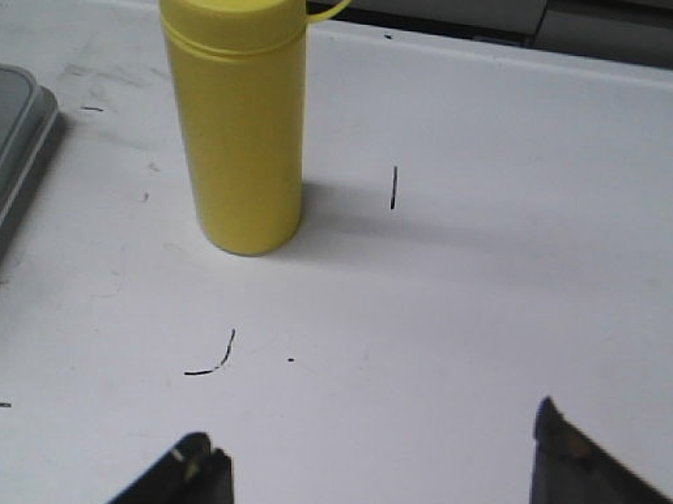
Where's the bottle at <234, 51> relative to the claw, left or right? Left
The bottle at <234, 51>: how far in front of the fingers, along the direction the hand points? 18.5 centimetres
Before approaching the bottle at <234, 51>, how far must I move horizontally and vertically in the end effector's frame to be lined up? 5.8 centimetres to the left and 7.3 centimetres up
